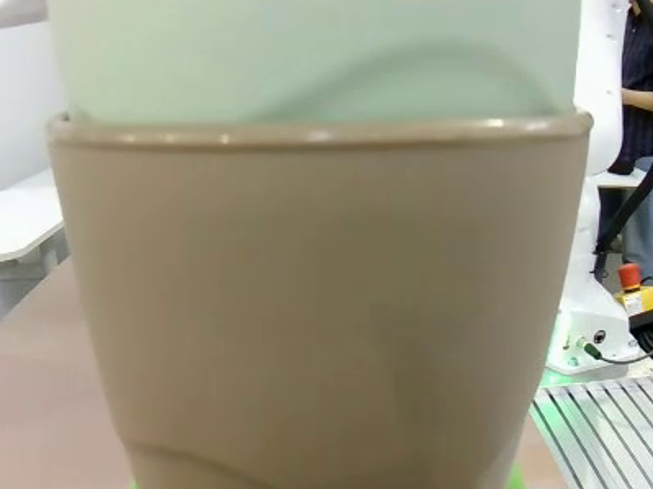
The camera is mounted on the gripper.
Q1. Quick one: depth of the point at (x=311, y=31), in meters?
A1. 0.059 m

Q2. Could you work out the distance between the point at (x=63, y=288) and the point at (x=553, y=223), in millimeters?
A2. 844 mm

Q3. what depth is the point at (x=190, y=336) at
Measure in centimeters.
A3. 6.7 cm

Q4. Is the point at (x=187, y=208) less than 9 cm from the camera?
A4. Yes

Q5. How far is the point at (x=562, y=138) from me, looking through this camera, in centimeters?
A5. 6.5 cm

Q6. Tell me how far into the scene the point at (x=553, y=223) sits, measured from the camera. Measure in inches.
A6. 2.8 in

